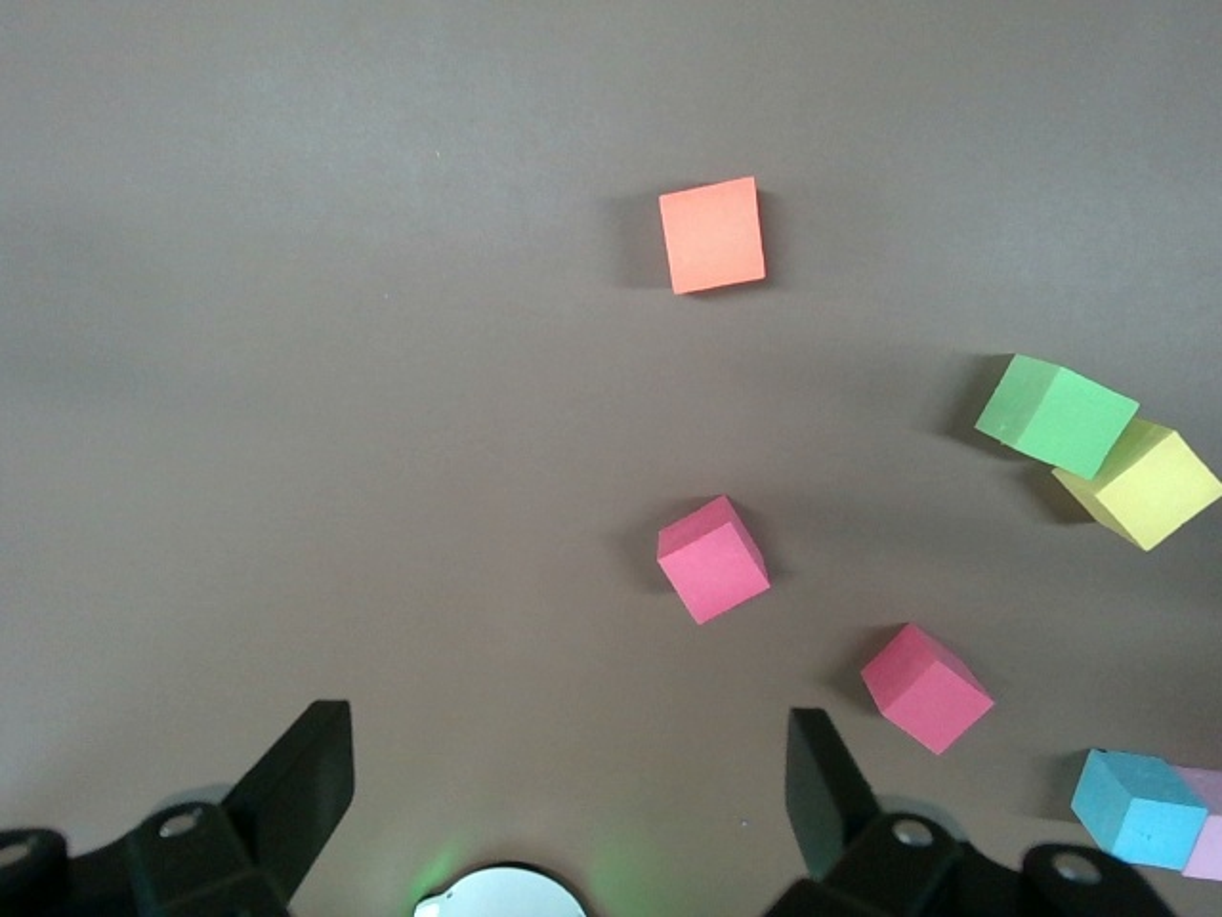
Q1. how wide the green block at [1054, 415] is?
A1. The green block at [1054, 415] has a width of 0.058m.

